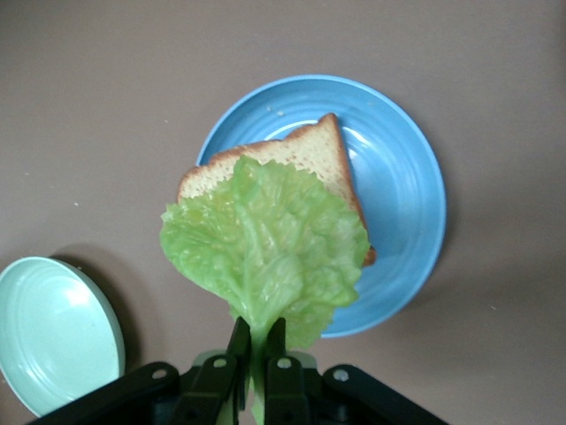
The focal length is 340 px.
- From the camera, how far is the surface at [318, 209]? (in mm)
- 169 mm
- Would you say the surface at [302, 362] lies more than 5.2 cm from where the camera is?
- Yes
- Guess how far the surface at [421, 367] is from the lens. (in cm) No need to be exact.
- 27 cm
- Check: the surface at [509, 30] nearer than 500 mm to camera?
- Yes
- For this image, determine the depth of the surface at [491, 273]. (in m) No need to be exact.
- 0.25 m
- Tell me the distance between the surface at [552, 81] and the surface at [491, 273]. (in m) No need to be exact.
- 0.13 m
